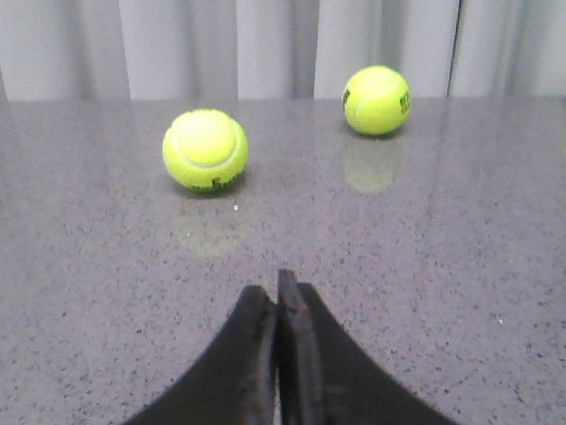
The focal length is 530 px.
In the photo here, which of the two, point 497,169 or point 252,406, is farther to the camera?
point 497,169

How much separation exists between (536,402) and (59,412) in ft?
0.721

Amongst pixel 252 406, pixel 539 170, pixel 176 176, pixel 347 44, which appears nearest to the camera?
pixel 252 406

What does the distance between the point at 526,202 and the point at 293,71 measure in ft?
1.106

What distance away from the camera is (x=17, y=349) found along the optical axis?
284 mm

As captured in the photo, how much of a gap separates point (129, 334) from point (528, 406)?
20.2cm

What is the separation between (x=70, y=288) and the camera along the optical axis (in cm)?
32.9

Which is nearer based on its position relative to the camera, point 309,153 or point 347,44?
point 309,153

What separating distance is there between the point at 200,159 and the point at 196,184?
0.024 meters

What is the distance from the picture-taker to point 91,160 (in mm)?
496

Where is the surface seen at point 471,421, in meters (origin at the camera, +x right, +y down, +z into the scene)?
(0.084, 0.093, 0.241)

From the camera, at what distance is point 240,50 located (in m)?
0.625

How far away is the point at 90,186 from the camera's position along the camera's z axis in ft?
1.473

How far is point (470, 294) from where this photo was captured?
316 millimetres

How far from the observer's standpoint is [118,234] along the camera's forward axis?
0.383 m

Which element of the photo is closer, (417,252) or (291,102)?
(417,252)

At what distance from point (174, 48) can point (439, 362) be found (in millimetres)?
499

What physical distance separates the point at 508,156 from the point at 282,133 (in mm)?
217

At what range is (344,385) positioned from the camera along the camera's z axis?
0.077 metres

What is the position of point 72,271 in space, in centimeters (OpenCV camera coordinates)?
(-13.6, 3.8, 34.4)

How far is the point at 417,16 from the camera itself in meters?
0.611

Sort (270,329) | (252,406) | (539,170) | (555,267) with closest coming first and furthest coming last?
(252,406) → (270,329) → (555,267) → (539,170)

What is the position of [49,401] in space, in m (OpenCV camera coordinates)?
(-0.111, 0.090, 0.254)
